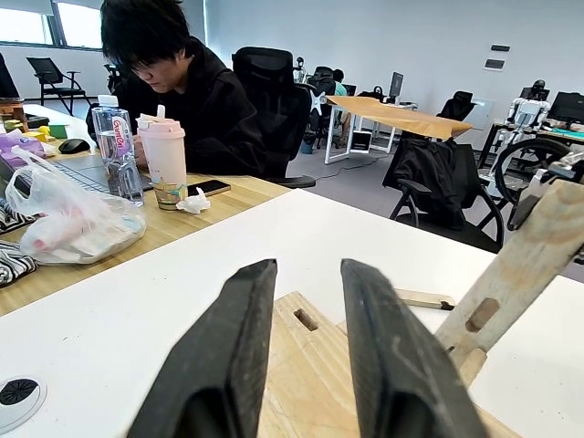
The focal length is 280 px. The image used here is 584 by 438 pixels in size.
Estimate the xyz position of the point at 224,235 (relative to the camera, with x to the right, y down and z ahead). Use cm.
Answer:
(-13.3, -0.6, 48.7)

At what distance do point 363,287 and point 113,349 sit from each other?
0.316 meters

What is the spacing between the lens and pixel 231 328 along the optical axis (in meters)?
0.060

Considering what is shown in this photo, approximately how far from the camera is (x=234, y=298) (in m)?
0.069

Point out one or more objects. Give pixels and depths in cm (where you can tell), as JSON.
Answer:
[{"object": "plastic bag", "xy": [74, 224], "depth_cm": 42.2}, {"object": "monitor", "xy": [395, 84]}, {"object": "lidded cup", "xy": [167, 164], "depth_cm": 55.3}, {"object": "phone", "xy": [213, 187], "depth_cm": 68.5}, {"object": "water bottle", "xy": [118, 151]}]

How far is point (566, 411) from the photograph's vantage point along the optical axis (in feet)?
0.950

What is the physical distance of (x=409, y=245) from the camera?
54.0 centimetres

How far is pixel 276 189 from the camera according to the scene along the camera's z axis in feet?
2.431

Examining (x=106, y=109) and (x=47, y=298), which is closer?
(x=47, y=298)

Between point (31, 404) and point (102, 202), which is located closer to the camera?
point (31, 404)

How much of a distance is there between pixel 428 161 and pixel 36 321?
1.272m

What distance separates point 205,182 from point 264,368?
0.716m

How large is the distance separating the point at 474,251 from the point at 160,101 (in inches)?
36.23

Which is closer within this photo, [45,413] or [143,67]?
[45,413]

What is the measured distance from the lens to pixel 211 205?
60.0 cm

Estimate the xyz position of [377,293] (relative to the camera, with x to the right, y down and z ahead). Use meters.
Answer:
(0.020, 0.014, 0.072)

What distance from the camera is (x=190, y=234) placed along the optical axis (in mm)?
474

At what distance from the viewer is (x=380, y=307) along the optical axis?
0.067 meters
